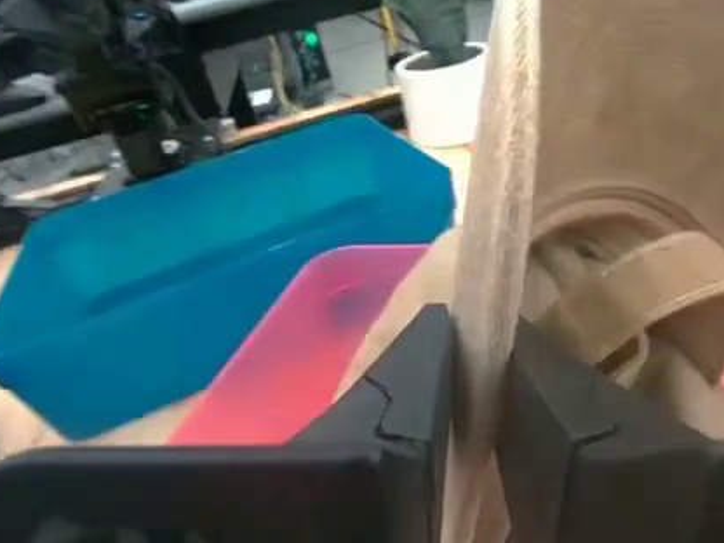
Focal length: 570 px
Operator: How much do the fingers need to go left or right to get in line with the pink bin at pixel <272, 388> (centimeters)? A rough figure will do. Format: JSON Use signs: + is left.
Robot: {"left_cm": 7}
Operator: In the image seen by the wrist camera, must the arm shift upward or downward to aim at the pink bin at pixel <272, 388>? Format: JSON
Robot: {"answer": "down"}
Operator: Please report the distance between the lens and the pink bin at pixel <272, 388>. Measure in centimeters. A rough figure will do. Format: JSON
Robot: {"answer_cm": 22}
